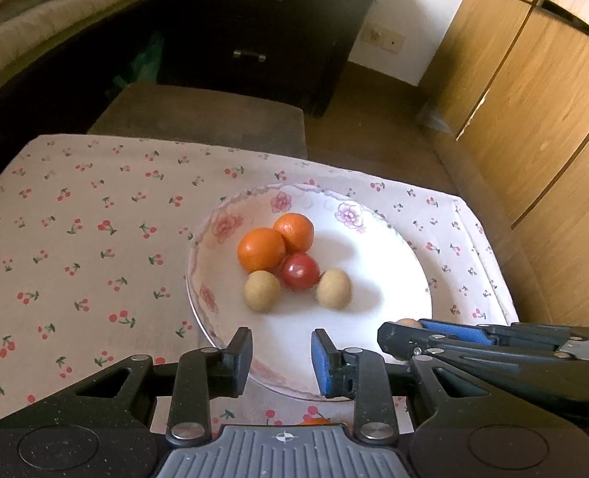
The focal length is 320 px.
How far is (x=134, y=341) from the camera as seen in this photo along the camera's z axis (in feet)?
0.615

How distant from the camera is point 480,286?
1.033 feet

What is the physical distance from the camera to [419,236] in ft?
1.112

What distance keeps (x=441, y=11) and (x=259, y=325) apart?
1.424 metres

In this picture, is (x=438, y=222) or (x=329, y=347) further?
(x=438, y=222)

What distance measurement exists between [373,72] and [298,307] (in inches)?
51.13

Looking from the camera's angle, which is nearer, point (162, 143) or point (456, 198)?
point (162, 143)

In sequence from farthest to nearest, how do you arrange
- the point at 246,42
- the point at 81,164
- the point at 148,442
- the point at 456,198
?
1. the point at 246,42
2. the point at 456,198
3. the point at 81,164
4. the point at 148,442

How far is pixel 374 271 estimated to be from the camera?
0.274 meters

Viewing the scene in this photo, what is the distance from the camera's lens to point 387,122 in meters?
1.172

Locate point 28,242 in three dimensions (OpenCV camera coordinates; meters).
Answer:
(-0.223, -0.002, 0.202)

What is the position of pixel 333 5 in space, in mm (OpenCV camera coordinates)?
(111, -651, 713)

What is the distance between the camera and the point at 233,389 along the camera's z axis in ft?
0.327

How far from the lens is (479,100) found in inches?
34.76

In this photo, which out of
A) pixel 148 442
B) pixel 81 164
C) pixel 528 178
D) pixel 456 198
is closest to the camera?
pixel 148 442

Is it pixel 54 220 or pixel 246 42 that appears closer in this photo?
pixel 54 220

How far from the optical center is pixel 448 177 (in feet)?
3.448

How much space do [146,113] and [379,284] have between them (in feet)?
1.154

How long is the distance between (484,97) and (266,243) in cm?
103.1

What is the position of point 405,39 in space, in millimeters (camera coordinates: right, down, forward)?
(474, -858, 1115)

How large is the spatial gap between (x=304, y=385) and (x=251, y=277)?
0.081m

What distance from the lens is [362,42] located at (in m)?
1.140

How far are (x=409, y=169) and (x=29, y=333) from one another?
3.442ft
